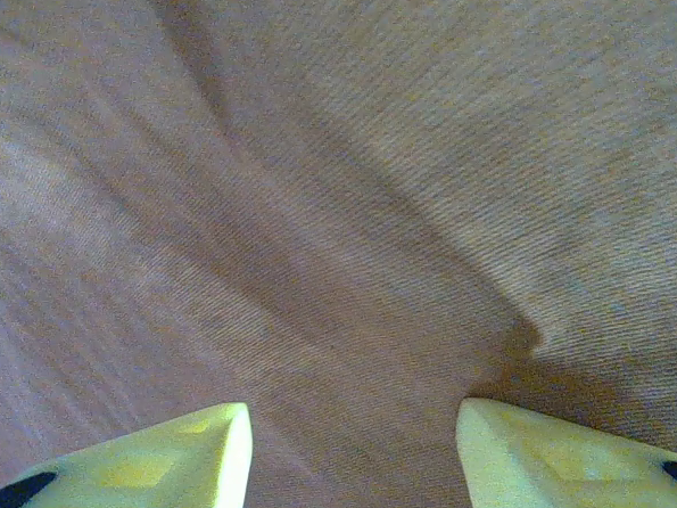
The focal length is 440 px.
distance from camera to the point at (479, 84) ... 6 cm
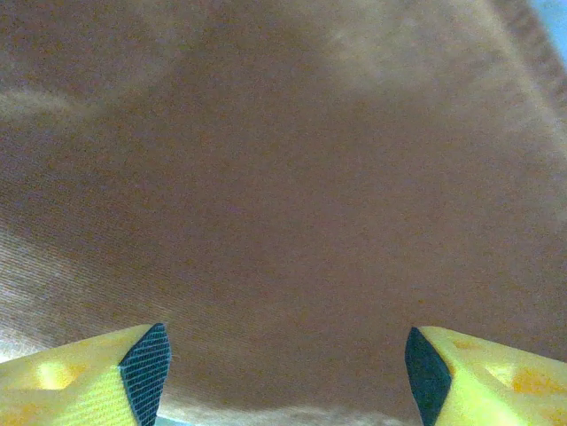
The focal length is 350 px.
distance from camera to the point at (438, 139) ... 18 cm
